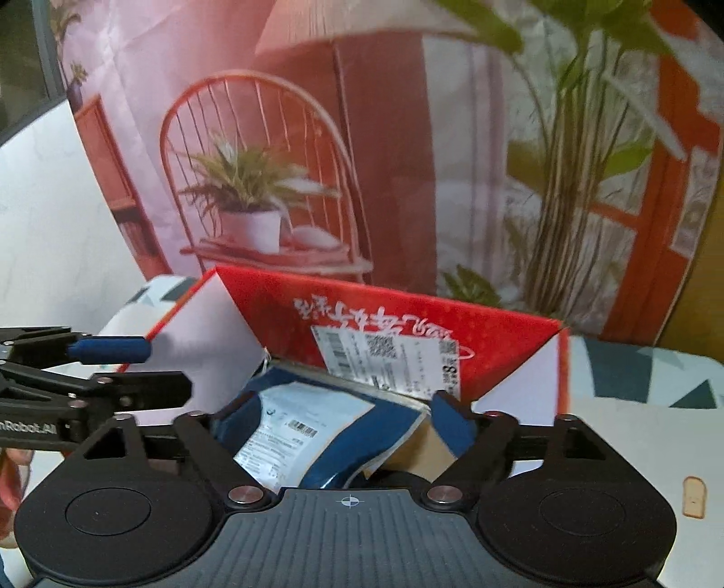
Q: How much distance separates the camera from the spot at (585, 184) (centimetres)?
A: Approx. 30.6 cm.
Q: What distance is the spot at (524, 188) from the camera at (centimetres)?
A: Approx. 35.3 cm.
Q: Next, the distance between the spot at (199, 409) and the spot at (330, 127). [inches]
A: Approx. 14.8 in.
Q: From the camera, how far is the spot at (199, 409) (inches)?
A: Approx. 11.4 in.
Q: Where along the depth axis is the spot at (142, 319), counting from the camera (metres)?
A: Approx. 0.495 m.
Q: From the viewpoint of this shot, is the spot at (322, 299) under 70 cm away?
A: Yes.
